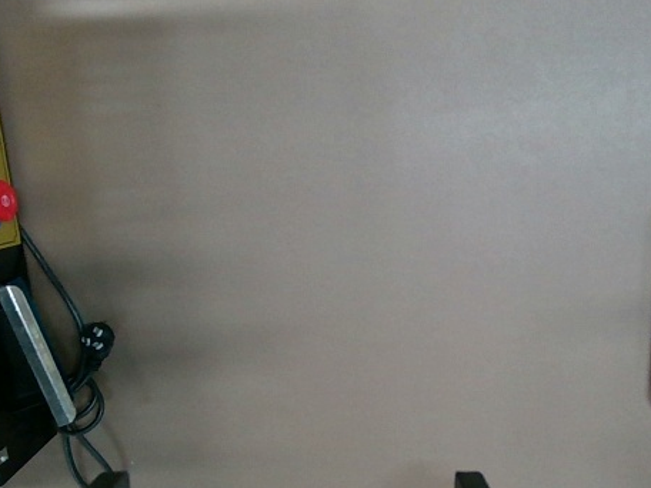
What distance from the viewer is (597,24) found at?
55.3 cm

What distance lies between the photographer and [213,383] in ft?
2.03

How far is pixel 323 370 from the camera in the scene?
2.017 ft

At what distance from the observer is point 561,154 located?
57.1cm

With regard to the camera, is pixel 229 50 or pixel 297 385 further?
pixel 297 385

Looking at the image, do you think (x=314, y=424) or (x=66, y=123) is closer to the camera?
(x=66, y=123)

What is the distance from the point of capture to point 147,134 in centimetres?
58.1

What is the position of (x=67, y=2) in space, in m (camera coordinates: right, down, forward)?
(-0.251, -0.235, 0.567)

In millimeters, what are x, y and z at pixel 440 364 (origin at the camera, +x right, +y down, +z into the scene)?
(129, 136, 610)

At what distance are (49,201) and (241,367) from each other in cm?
26.7

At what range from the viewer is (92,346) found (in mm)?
586

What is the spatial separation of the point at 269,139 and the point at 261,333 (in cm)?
20.8

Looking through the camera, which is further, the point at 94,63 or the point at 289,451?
the point at 289,451

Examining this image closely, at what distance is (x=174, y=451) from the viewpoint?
0.63 metres

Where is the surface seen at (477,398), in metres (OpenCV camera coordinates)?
(0.174, 0.177, 0.615)

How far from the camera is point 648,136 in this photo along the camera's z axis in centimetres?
56.5

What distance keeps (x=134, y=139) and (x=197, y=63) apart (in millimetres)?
100

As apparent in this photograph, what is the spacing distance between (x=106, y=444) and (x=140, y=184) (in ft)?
0.99

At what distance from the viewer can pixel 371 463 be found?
0.63 m

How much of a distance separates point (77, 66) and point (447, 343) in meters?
0.48

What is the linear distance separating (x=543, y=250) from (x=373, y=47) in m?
0.28
